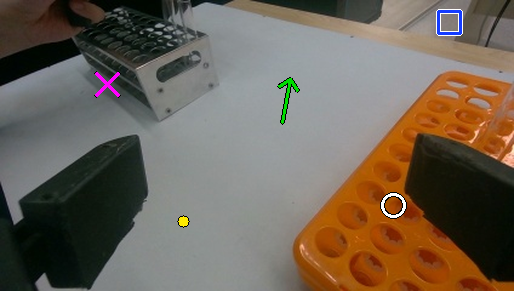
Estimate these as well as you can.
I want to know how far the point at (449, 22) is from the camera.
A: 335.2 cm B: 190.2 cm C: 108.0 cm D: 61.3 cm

B: 190.2 cm

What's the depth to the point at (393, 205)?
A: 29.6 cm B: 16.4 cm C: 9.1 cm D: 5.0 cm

B: 16.4 cm

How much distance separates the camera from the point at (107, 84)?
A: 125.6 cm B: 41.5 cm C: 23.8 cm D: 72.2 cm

B: 41.5 cm

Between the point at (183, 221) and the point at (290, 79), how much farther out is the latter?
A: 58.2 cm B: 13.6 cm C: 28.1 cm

B: 13.6 cm

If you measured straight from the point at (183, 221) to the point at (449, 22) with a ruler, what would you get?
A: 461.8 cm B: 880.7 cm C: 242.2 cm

C: 242.2 cm

